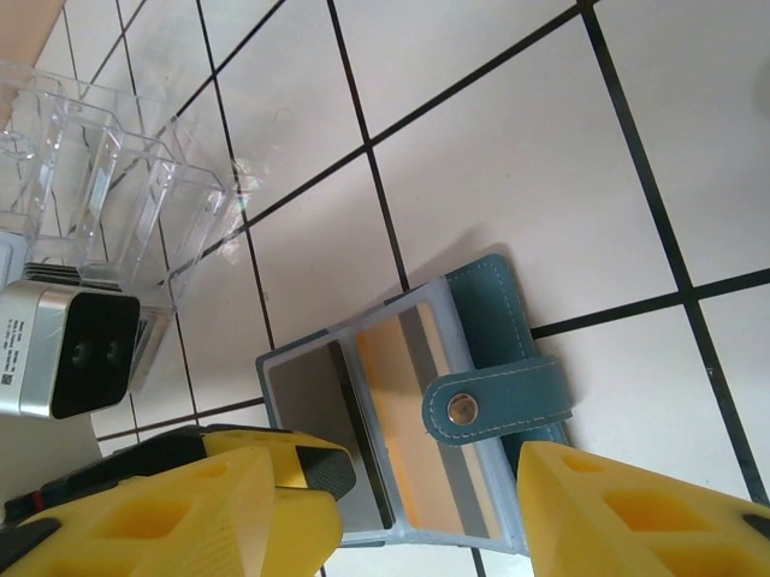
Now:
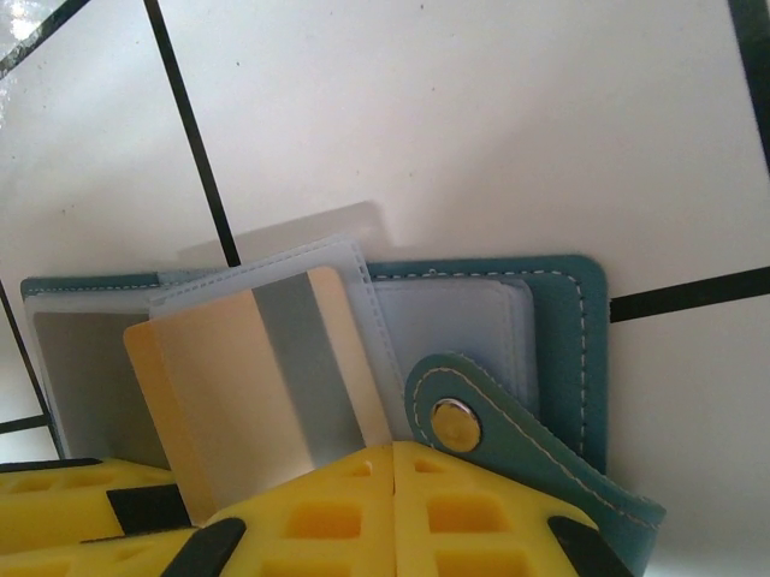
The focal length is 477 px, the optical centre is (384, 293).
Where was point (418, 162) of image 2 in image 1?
[505, 246]
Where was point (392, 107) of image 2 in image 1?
[493, 220]
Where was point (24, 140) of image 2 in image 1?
[295, 233]
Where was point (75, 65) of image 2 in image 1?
[329, 196]
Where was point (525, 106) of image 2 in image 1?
[555, 220]
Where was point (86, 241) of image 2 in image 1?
[323, 287]
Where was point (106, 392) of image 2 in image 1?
[331, 368]
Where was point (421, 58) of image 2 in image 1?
[507, 198]
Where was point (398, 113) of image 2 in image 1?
[496, 223]
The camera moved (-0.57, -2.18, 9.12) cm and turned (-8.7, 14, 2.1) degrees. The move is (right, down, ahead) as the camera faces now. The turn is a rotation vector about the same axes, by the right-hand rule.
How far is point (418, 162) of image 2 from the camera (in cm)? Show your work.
Same point in image 1: (505, 246)
Lens distortion: small
Without the rotation = (505, 246) rotated by (8.7, -14, -2.1) degrees = (384, 171)
Parallax in x = 384 - 418 = -34 px
Pixels from centre = 384 - 384 = 0 px
Depth = (focal length * move right - pixels from centre * move ahead) / parallax = (477 * (-0.57) - 0 * 9.12) / (-34) = (-271.89 - 0) / (-34) = -271.89 / (-34) = 8.0 cm
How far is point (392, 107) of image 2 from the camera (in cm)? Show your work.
Same point in image 1: (493, 220)
Lens distortion: small
Without the rotation = (493, 220) rotated by (8.7, -14, -2.1) degrees = (372, 144)
Parallax in y = 144 - 107 = 37 px
Pixels from centre = 144 - 293 = -149 px
Depth = (focal length * move down - pixels from centre * move ahead) / parallax = (477 * (-2.18) - (-149) * 9.12) / 37 = (-1039.86 - (-1358.88)) / 37 = 319.02 / 37 = 8.6 cm
